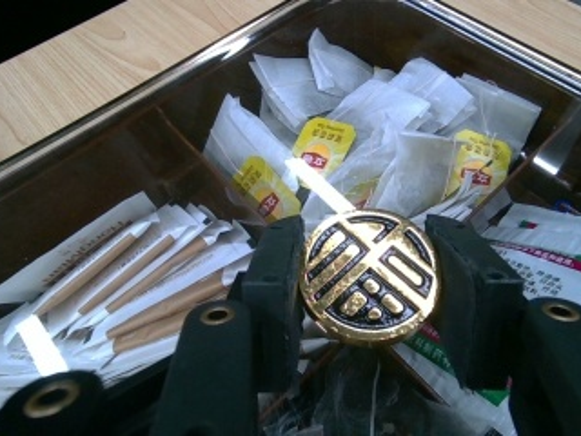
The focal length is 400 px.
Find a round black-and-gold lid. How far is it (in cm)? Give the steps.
Location: (369, 277)
Edges: (369, 209), (369, 344)
Apparent size = 344 - 209 = 135 px
True size ≈ 3.2 cm
Depth = focal length × true size / apparent size = 400 × 3.2 / 135 = 9.5 cm
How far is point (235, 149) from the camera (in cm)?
17.1
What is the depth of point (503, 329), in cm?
7.3
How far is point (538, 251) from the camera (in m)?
0.150
